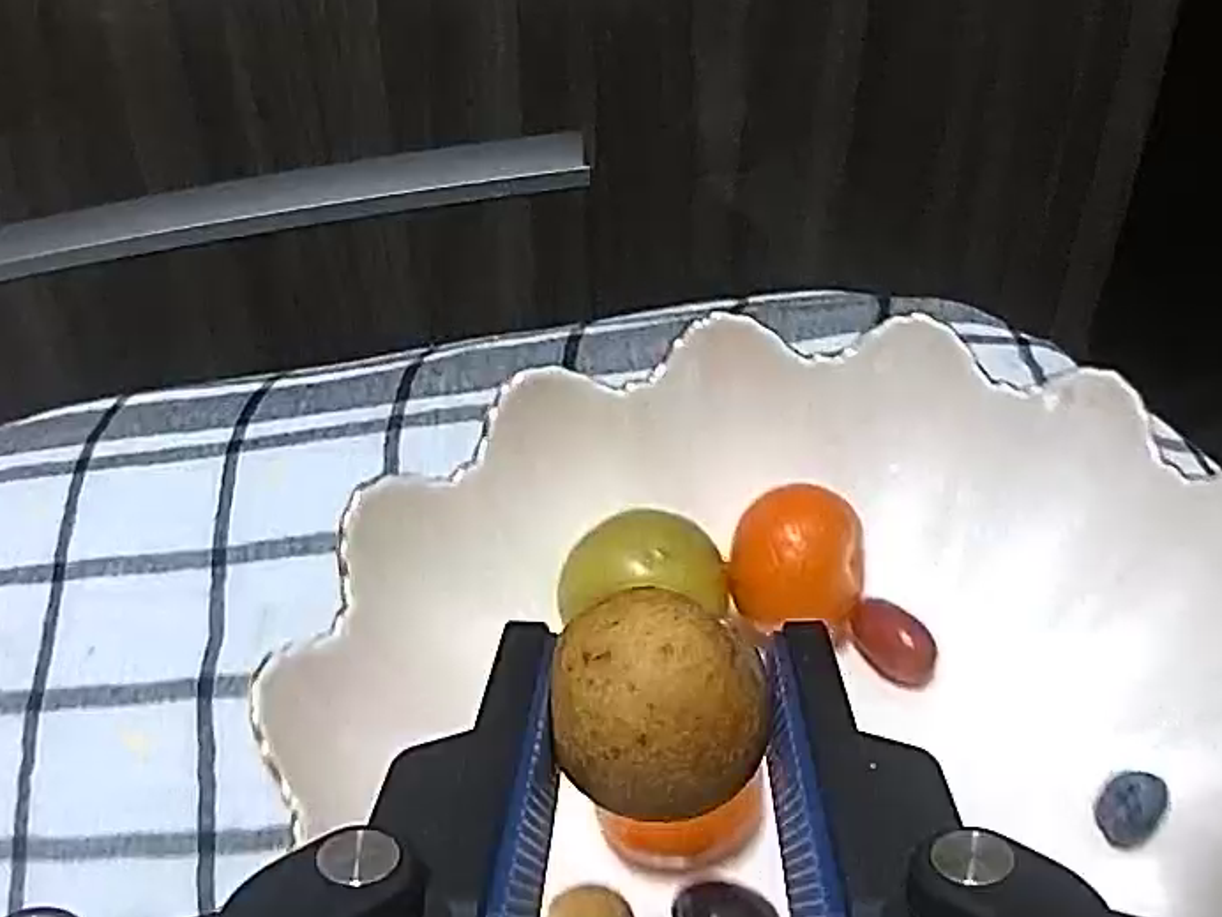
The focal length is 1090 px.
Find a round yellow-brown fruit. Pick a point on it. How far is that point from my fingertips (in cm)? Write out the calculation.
Where the fingertips would meet: pixel (659, 663), depth ≈ 13.1 cm
Round yellow-brown fruit: pixel (659, 704), depth ≈ 10.2 cm
Forward = object depth − fingertip depth = 10.2 − 13.1 = -2.9 cm
Right of the fingertips ≈ 0.0 cm
Down from the fingertips ≈ -0.3 cm
Total distance = √(forward² + right² + down²) = √((-2.9)² + 0.0² + (-0.3)²) = 2.9 cm
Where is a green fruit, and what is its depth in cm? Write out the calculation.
Position in the image: (640, 545)
Edge pixels: (563, 569), (721, 558)
Size in pixels = √((721 − 563)² + (569 − 558)²) = 158 px
True size ≈ 4.3 cm
Depth = focal length × true size / size in pixels = 1090 × 4.3 / 158 = 29.7 cm
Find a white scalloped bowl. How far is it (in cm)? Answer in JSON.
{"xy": [1111, 608], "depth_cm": 30.3}
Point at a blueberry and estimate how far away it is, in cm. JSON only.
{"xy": [1131, 799], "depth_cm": 25.6}
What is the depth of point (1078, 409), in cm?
31.5
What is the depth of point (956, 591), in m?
0.33
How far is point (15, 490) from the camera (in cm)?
35.7
